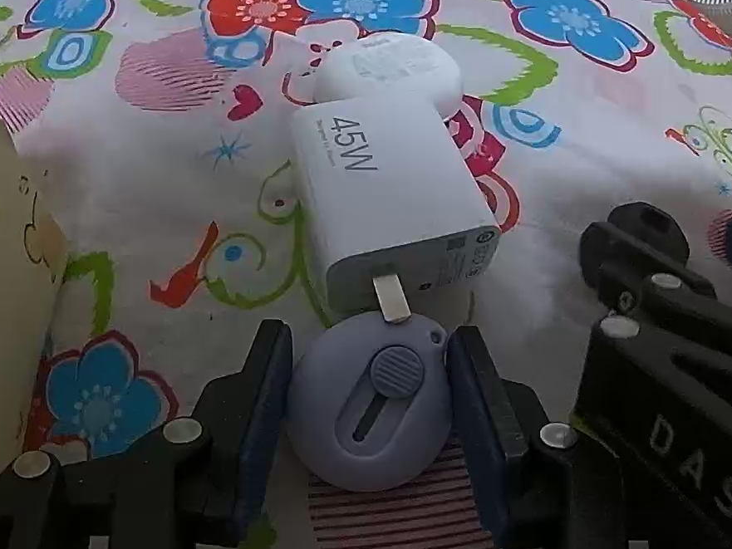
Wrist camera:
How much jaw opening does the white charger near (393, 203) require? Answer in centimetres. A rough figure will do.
5 centimetres
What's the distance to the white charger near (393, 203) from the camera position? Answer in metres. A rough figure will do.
0.13 metres
